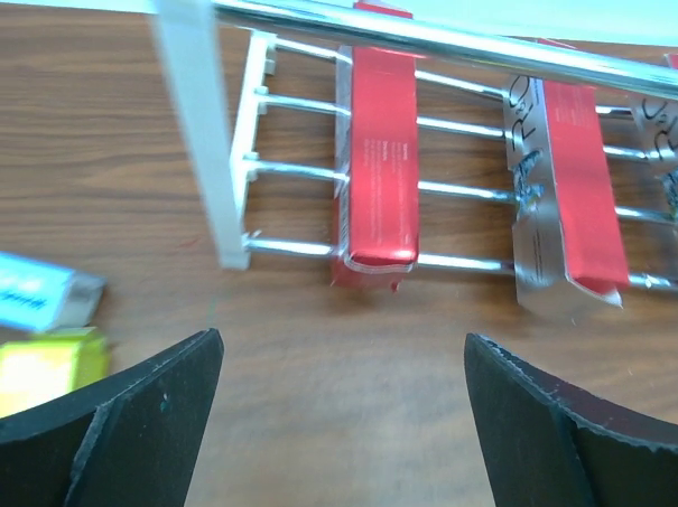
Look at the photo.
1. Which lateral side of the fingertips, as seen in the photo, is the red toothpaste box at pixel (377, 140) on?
right
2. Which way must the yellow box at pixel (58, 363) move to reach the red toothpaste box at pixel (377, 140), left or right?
right
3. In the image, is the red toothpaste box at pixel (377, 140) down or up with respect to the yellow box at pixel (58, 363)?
up
